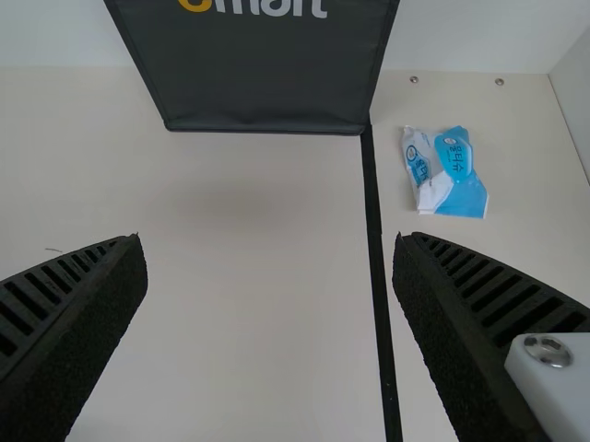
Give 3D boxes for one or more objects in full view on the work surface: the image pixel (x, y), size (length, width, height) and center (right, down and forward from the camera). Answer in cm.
blue white plastic packet: [444, 180], [13.2, 8.7, 6.5], [19.7, -7.0, 47.8] cm

